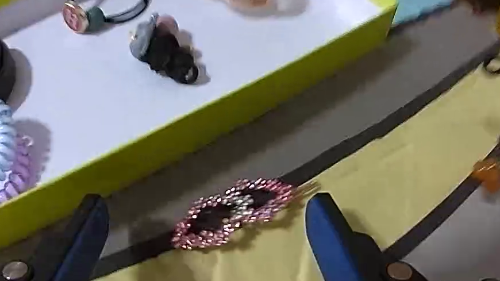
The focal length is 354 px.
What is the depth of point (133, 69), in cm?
18.3
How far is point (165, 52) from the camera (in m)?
0.169
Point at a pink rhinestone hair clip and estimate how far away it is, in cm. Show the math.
Pixel: (231, 212)
Edge pixels: (221, 192), (240, 229)
Span in pixels = sqrt((240 - 221)**2 + (229 - 192)**2) = 42 px
Physical span ~ 1.6 cm
Depth = focal length * physical span / span in pixels = 354 * 1.6 / 42 = 13.5 cm
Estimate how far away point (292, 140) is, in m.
0.155
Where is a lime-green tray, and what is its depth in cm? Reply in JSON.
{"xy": [152, 151], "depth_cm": 13.0}
